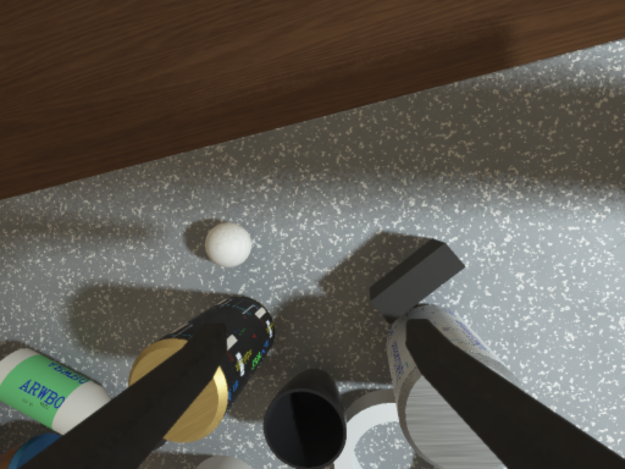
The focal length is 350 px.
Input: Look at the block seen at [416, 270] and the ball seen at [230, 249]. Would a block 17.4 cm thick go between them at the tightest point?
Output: no
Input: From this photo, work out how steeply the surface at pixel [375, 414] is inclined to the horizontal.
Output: 0°
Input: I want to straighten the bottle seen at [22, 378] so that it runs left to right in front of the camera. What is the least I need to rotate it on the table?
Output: 23°
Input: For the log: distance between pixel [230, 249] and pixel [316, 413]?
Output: 17.0 cm
